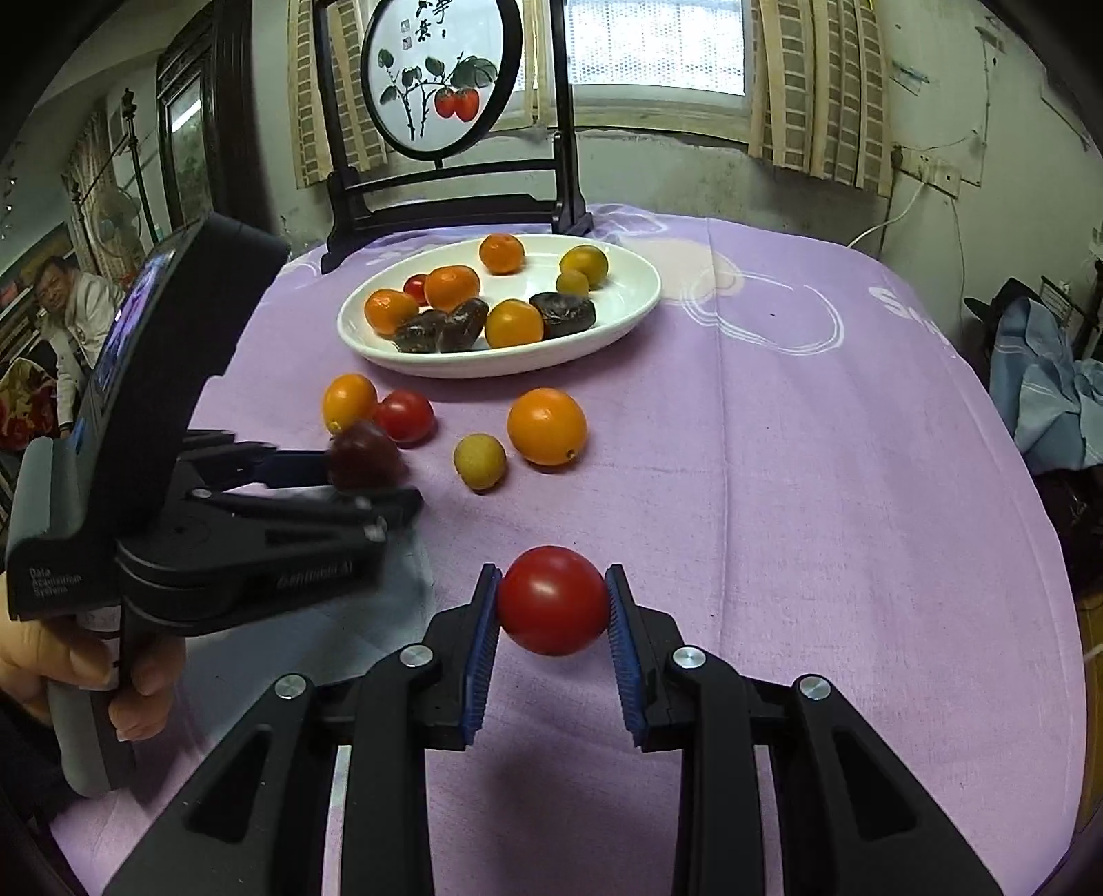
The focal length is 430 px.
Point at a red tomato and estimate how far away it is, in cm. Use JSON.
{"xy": [553, 598], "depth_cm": 10.1}
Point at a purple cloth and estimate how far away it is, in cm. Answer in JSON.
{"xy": [793, 426], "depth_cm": 21.5}
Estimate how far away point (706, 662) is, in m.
0.075
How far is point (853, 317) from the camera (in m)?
0.298
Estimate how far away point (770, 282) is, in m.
0.343
